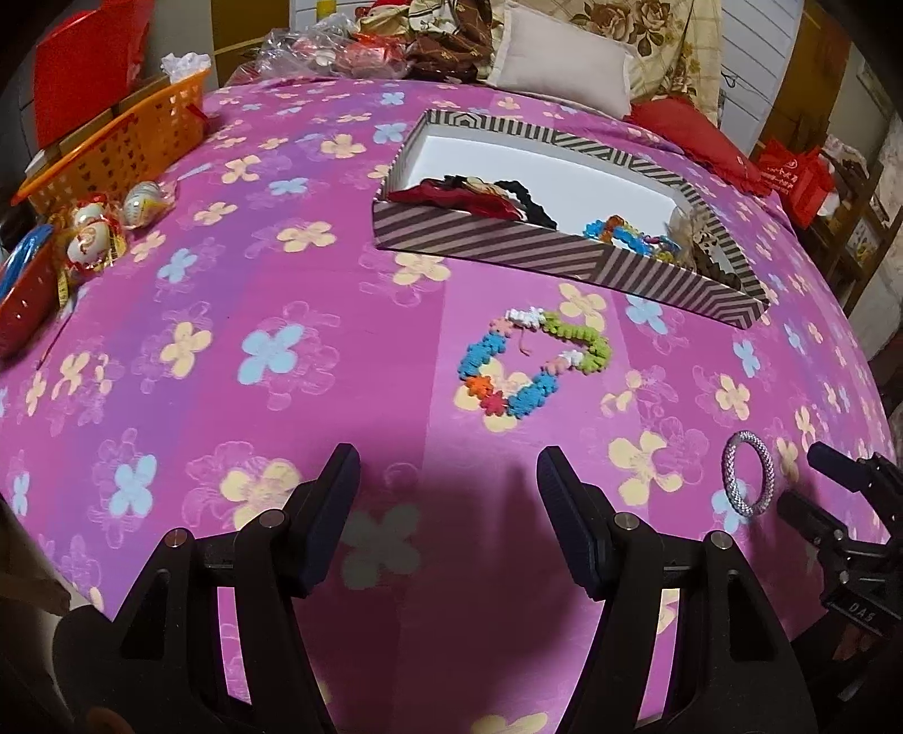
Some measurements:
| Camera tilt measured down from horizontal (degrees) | 57 |
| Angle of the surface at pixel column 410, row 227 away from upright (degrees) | 3 |
